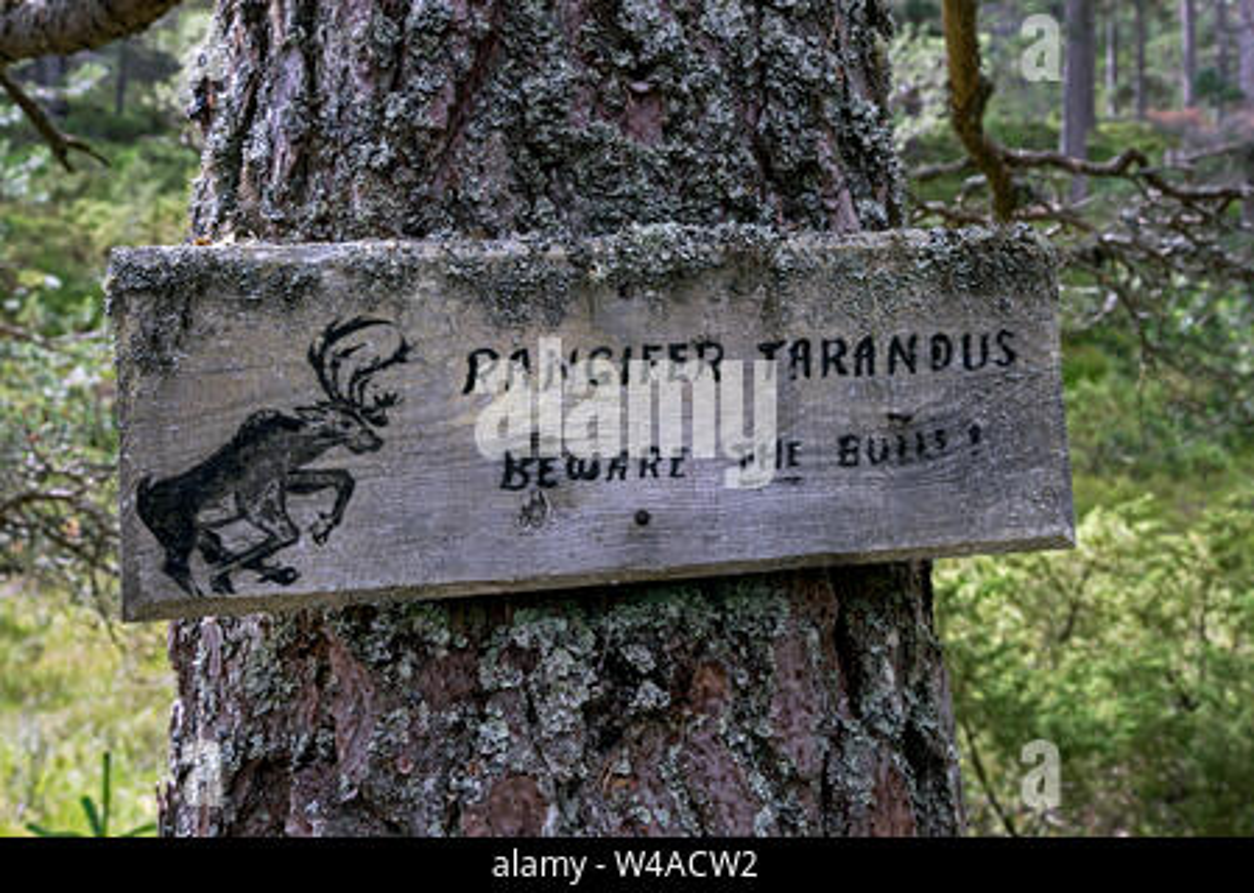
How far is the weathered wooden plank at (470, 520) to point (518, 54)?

12.0 inches

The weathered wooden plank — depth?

41.6 inches

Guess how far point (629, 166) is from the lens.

43.5 inches

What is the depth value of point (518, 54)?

43.5 inches

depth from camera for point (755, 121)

44.6 inches

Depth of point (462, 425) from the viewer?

41.6 inches

